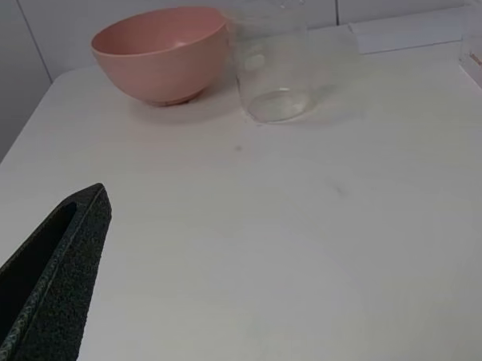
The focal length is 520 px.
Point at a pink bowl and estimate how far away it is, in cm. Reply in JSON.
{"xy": [149, 68], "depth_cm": 50.1}
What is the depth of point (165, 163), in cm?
46.5
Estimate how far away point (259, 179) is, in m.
0.43
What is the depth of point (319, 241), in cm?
36.3
